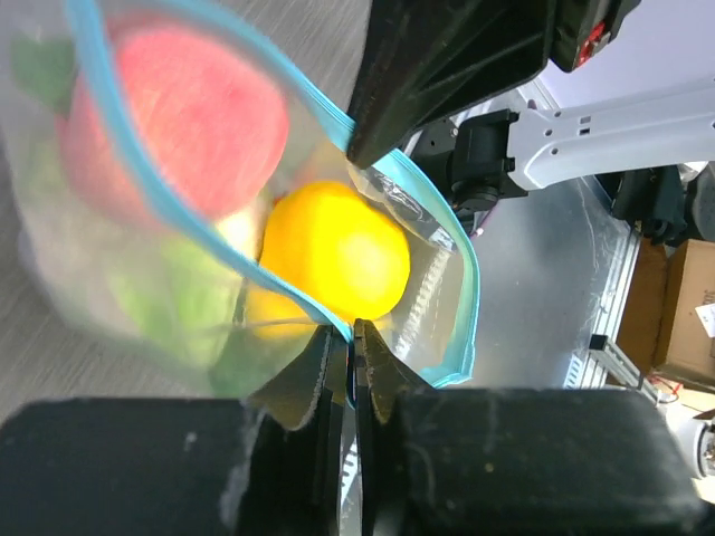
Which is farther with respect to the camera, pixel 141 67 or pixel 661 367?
pixel 661 367

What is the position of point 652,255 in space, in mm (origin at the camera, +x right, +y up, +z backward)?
(830, 43, -1224)

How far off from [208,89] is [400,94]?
0.07 meters

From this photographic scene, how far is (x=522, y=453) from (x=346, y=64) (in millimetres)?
513

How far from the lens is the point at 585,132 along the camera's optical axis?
1.195ft

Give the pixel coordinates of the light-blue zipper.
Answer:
(279, 285)

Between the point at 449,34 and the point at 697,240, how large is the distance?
131.5 cm

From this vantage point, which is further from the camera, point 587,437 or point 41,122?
point 41,122

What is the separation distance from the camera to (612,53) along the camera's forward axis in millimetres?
618

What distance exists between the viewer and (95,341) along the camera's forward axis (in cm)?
33.6

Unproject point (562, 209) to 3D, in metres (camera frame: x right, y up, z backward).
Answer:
(0.339, 0.102, -0.726)

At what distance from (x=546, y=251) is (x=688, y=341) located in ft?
2.14

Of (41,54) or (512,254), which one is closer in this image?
(41,54)

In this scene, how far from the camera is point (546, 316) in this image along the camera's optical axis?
2.267 ft

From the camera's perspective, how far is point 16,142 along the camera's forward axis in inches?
12.09

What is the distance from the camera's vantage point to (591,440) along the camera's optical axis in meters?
0.03

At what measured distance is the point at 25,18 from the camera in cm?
31.3

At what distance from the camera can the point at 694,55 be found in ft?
1.89
